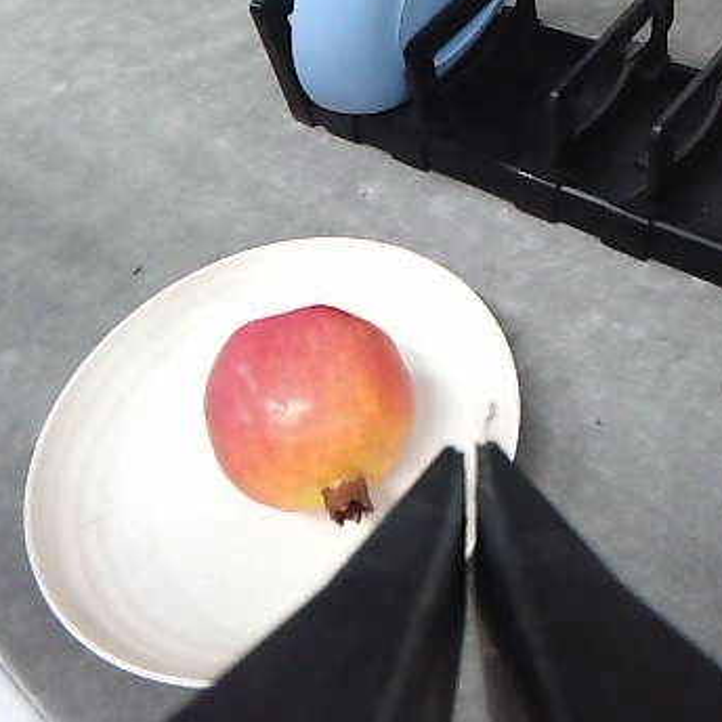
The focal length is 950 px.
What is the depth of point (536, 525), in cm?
9.9
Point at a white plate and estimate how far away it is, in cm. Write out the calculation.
Pixel: (166, 571)
Opposite edges: (43, 593), (461, 279)
Size in the image = √((461 - 43)² + (593 - 279)²) = 523 px
Actual size ≈ 20.4 cm
Depth = focal length · actual size / size in the image = 950 · 20.4 / 523 = 37.1 cm
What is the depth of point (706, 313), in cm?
41.6
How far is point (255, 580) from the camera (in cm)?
36.2
